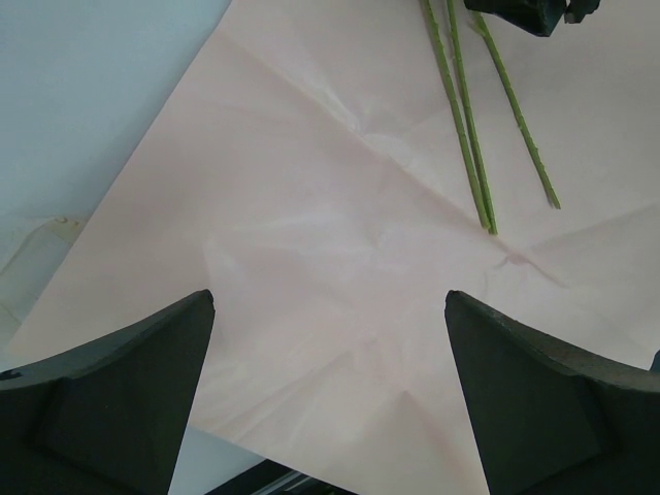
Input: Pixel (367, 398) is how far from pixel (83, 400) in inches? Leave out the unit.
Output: 12.6
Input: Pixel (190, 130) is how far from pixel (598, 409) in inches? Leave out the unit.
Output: 11.8
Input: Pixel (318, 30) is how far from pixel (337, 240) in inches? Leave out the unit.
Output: 6.4
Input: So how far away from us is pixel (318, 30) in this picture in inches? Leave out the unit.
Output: 12.1
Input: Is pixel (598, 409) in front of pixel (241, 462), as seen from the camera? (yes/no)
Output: Yes.
